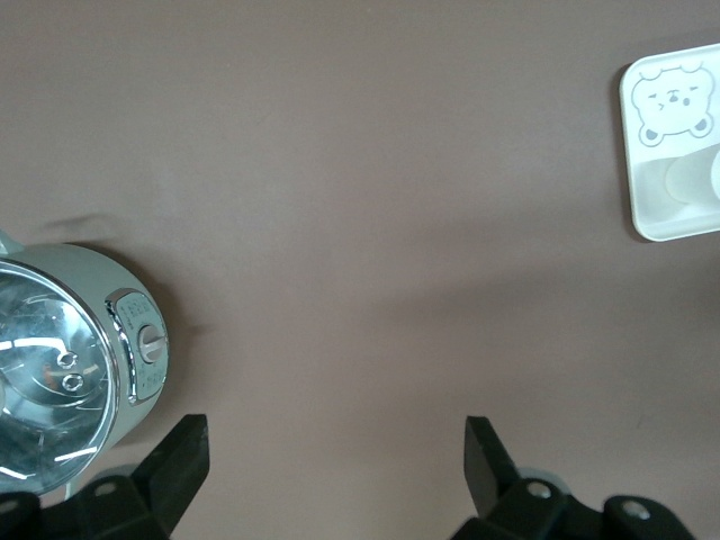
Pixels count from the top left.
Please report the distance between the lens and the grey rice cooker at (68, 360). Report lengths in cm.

49.2 centimetres

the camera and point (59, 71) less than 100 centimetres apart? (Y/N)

Y

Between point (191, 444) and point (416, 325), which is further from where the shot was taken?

point (416, 325)

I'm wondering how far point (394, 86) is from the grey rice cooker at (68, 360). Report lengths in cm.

49.3 centimetres

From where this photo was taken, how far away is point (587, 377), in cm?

57.1 centimetres

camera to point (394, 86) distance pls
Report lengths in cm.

51.6 centimetres

